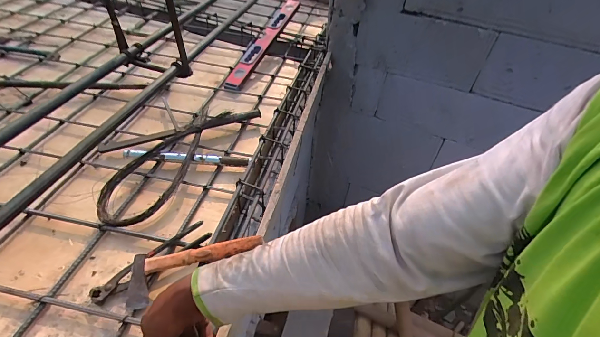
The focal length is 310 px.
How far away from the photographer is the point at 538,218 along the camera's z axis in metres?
0.21

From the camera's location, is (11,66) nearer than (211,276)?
No

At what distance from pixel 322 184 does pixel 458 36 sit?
912 millimetres

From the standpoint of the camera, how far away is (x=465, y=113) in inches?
46.27

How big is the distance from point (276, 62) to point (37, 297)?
1.08 meters

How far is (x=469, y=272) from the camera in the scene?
27.1cm

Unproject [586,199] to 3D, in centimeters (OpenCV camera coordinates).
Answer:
(16.0, 1.7, 17.4)

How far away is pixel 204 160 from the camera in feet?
2.65

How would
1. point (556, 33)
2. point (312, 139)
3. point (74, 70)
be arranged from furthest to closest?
point (312, 139) > point (74, 70) > point (556, 33)

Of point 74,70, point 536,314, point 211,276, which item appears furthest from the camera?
point 74,70

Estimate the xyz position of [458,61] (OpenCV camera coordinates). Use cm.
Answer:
(54.5, -36.8, 107.6)

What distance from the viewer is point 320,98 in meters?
1.28

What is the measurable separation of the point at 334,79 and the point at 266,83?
0.932 feet

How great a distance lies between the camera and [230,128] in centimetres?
94.8

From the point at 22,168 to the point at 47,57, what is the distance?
0.68 metres

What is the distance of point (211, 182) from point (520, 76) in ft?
3.40

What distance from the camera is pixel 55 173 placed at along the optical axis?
164mm

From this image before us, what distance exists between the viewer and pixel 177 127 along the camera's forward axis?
2.994ft

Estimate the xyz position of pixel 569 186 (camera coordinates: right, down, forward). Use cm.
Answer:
(16.2, 1.1, 18.8)

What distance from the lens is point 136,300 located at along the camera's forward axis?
0.55m

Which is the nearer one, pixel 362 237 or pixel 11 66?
pixel 362 237

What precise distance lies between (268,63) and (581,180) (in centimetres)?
122.0

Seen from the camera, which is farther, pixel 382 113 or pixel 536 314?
pixel 382 113
